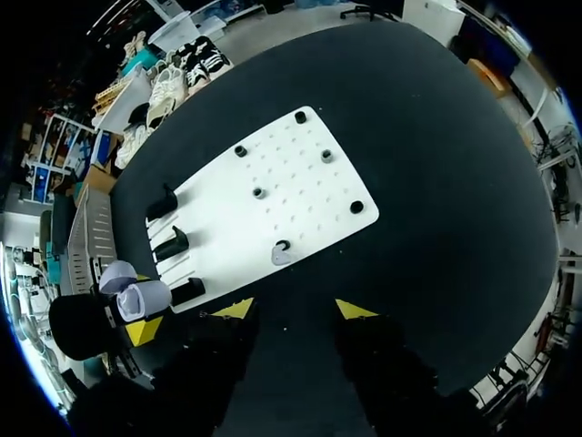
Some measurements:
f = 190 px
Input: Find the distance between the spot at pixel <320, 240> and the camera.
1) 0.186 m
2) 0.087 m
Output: 1
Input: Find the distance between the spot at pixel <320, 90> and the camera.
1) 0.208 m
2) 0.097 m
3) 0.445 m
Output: 1
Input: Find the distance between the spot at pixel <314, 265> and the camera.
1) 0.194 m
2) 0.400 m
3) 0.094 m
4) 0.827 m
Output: 1
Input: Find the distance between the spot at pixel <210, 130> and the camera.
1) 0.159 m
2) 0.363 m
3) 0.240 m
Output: 3
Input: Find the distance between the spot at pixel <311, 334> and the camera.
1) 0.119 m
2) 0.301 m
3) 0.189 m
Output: 3
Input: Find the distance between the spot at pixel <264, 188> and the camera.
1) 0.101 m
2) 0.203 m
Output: 2
